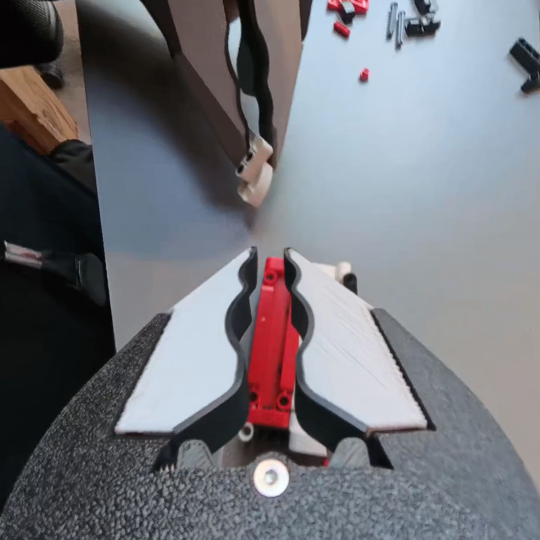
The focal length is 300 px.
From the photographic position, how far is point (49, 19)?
267 mm

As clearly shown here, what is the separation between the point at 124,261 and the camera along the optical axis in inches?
7.21

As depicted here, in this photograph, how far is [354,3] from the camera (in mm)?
247

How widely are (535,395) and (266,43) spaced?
228mm

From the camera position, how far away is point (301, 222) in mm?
192

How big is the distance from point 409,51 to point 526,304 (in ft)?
0.669

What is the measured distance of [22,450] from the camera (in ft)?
0.455

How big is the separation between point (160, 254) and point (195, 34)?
111 mm

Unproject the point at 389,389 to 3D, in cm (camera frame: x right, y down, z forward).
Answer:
(2.8, 2.8, 7.0)

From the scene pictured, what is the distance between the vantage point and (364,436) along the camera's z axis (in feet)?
0.200

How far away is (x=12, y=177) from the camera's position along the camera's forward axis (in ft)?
0.586

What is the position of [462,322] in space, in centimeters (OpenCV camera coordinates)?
(11.0, 3.1, 17.1)

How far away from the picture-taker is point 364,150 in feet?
0.691

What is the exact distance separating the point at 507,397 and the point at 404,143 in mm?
168

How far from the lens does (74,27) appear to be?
1.212 meters

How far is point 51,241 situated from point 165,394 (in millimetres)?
154

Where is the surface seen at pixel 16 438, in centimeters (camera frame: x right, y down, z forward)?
(-11.5, 7.8, 13.7)

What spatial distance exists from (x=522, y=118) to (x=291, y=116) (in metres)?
0.165
